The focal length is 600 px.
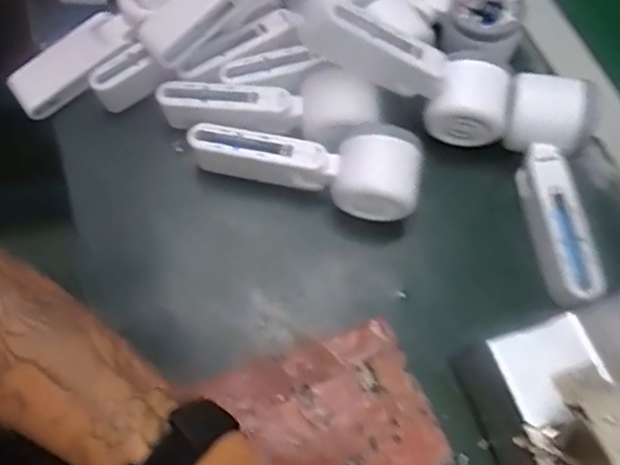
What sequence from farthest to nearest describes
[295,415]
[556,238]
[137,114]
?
[137,114]
[556,238]
[295,415]

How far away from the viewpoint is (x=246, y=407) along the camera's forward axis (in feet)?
1.204

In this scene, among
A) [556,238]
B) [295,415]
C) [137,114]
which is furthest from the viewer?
[137,114]

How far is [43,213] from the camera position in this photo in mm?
1044

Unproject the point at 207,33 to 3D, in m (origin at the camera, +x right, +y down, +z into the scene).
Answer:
(-0.077, -0.149, 0.432)

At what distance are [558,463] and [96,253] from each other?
317 millimetres

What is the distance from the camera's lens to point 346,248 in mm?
452

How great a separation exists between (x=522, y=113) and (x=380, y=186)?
0.403 feet

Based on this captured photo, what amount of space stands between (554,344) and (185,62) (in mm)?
307

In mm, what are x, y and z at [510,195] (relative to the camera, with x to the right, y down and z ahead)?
(145, -28, 453)

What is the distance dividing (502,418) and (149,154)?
0.308 meters

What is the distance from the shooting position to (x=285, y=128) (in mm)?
450

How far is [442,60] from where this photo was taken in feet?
1.407

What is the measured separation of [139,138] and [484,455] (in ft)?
1.079

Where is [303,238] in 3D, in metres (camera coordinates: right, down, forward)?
(-0.006, 0.004, 0.454)

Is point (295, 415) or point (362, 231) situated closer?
point (295, 415)

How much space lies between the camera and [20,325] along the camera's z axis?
30.1 cm

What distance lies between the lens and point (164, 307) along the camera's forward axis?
1.399 ft

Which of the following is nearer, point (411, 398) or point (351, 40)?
point (411, 398)

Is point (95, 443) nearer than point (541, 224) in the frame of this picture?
Yes

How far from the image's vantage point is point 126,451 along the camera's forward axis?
28.2 cm

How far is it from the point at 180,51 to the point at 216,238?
0.469ft

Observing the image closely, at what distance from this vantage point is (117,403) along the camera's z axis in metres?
0.290
